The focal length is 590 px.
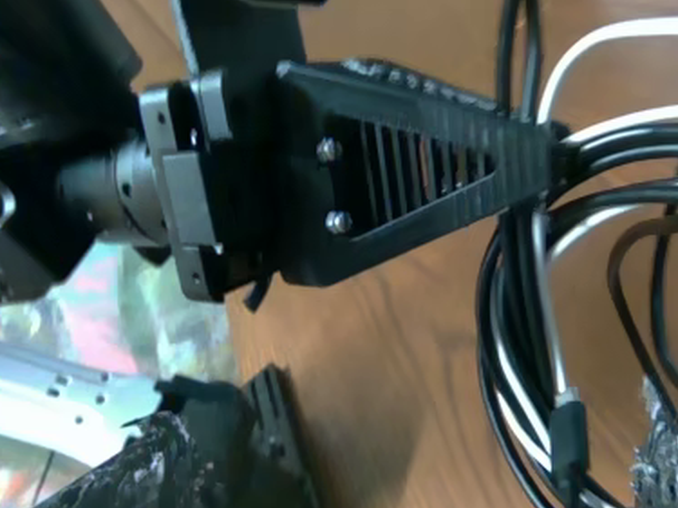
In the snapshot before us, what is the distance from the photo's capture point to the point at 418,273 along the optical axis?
653 mm

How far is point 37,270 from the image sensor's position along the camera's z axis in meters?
0.252

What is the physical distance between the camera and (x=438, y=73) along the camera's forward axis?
3.143 ft

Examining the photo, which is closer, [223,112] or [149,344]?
[223,112]

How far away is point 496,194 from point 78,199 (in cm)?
17.3

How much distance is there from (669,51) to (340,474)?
1.930 feet

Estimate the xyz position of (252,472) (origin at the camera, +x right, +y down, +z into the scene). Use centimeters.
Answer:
(-6.4, 16.6, 45.0)

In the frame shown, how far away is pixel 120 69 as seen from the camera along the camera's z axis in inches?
8.93

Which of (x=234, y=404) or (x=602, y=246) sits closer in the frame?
(x=234, y=404)

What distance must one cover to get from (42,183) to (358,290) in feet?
1.593

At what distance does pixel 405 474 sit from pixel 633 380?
7.64 inches

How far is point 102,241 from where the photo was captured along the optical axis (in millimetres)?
254

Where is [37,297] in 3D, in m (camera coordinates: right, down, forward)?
(-0.126, 0.018, 0.261)

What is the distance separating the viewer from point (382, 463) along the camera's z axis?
0.497 m

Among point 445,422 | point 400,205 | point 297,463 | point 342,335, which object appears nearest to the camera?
point 400,205

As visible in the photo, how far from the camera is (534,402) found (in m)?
0.177

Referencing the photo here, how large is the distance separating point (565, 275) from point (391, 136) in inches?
15.56

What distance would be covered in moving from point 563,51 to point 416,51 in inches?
9.32

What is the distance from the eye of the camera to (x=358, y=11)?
35.04 inches

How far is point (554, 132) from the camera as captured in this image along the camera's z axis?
146mm

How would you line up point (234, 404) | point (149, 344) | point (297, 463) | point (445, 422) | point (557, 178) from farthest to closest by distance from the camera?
point (149, 344)
point (297, 463)
point (445, 422)
point (234, 404)
point (557, 178)

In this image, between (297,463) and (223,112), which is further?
(297,463)

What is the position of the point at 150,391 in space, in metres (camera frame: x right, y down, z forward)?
(-0.132, 0.098, 0.433)
